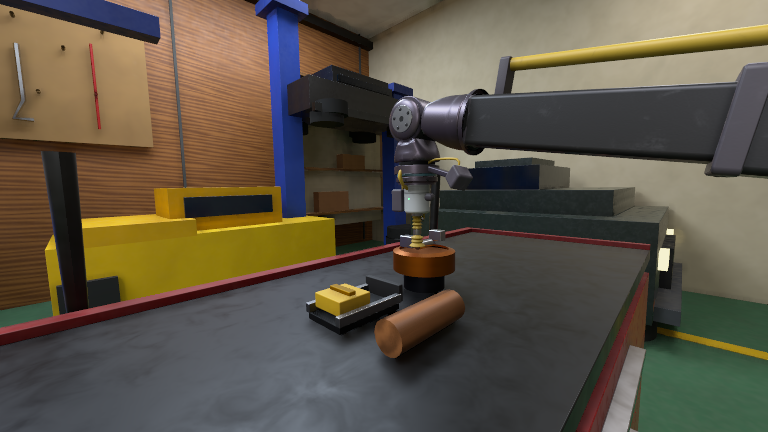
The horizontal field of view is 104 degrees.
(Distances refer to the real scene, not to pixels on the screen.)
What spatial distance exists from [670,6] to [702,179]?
1720 mm

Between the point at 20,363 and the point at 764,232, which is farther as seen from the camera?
the point at 764,232

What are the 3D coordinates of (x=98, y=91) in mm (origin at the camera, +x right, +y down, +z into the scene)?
(-2996, -1307, 3179)

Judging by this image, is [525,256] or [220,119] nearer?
[525,256]

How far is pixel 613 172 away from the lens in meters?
3.384

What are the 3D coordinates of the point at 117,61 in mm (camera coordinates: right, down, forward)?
(-2877, -1668, 3271)

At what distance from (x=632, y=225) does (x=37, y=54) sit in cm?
523.4

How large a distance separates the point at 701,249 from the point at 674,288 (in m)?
1.069

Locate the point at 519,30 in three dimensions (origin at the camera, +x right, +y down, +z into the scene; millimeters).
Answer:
(1767, -2418, 3949)

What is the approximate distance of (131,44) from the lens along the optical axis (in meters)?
3.344

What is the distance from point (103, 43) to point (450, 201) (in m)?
4.015

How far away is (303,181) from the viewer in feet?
12.329

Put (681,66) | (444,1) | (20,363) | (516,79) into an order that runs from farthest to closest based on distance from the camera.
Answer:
(444,1), (516,79), (681,66), (20,363)

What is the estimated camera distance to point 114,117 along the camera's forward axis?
3279mm

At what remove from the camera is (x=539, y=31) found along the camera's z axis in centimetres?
378.7

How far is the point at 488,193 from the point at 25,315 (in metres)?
4.385

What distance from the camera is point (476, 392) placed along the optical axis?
36.3 centimetres

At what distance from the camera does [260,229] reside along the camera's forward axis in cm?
290.0

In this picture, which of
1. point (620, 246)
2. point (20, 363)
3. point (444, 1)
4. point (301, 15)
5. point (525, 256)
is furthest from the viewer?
point (444, 1)

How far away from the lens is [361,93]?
3.733 meters

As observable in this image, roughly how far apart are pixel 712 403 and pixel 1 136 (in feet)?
18.073

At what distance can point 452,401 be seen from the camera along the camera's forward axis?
0.348m
